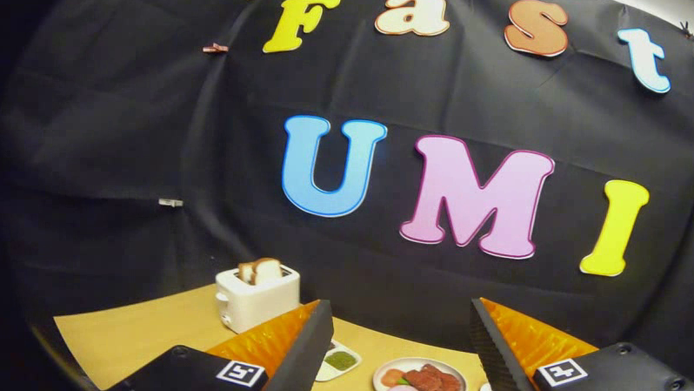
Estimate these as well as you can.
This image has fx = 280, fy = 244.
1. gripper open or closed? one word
Open
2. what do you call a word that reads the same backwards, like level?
A palindrome
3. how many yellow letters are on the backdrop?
There are two yellow letters.
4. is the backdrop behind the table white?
No, the backdrop is black.
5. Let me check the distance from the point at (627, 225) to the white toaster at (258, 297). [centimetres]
101.4
